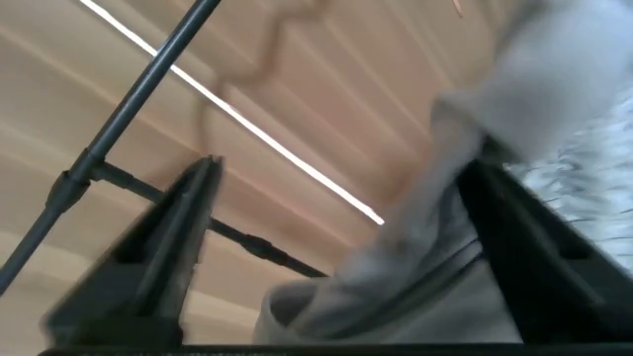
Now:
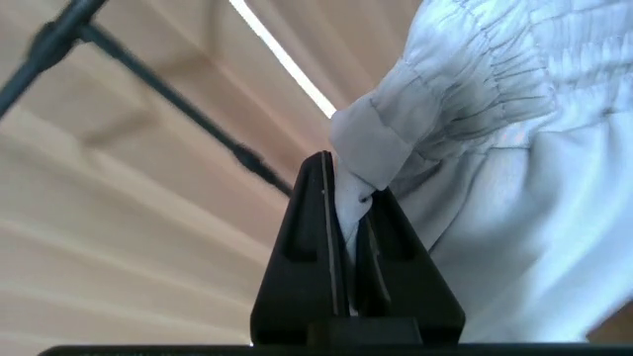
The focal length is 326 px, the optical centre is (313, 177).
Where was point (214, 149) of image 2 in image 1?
[218, 236]
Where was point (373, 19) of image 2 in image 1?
[344, 93]
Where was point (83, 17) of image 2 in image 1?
[95, 162]
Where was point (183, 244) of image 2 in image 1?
[201, 336]
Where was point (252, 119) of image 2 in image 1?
[251, 201]
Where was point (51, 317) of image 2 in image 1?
out of view
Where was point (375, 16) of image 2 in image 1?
[345, 90]
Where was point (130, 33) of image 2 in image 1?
[129, 152]
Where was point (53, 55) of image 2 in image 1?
[71, 199]
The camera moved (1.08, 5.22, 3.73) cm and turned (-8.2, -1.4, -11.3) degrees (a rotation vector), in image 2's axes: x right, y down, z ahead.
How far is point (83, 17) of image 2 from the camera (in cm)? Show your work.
Same point in image 1: (95, 162)
Lens distortion: small
With the camera's turn undone = (95, 162) rotated by (8.2, 1.4, 11.3) degrees = (113, 73)
Disparity in y = 73 - 17 = 56 px
Pixels from centre = 73 - 177 = -104 px
Depth = (focal length * move down - pixels from centre * move ahead) / disparity = (326 * 5.22 - (-104) * 3.73) / 56 = (1701.72 - (-387.92)) / 56 = 2089.64 / 56 = 37.3 cm
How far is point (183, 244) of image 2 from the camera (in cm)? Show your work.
Same point in image 1: (201, 336)
Lens distortion: small
With the camera's turn undone = (201, 336) rotated by (8.2, 1.4, 11.3) degrees = (193, 259)
Disparity in y = 259 - 244 = 15 px
Pixels from centre = 259 - 177 = 82 px
Depth = (focal length * move down - pixels from centre * move ahead) / disparity = (326 * 5.22 - 82 * 3.73) / 15 = (1701.72 - 305.86) / 15 = 1395.86 / 15 = 93.1 cm
